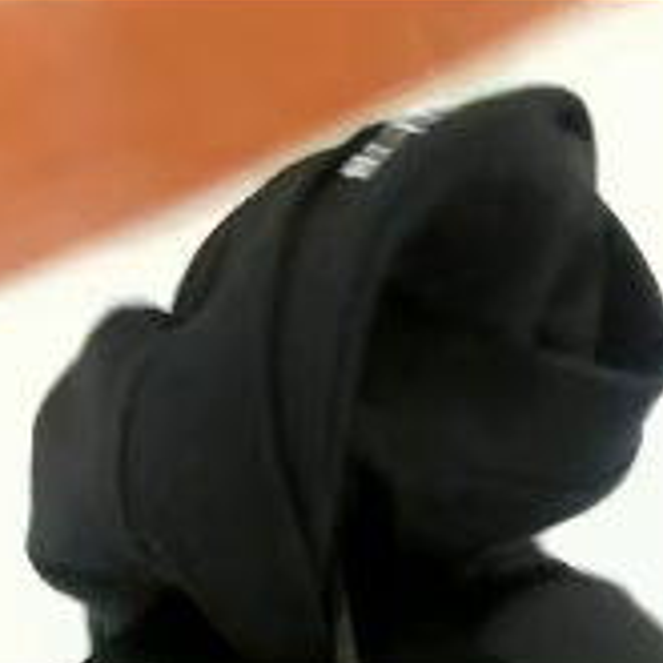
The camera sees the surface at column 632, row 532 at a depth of 366 mm.
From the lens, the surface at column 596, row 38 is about 423 mm away.
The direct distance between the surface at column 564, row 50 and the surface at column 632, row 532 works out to 213 mm.
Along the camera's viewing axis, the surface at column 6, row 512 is 452 mm out.
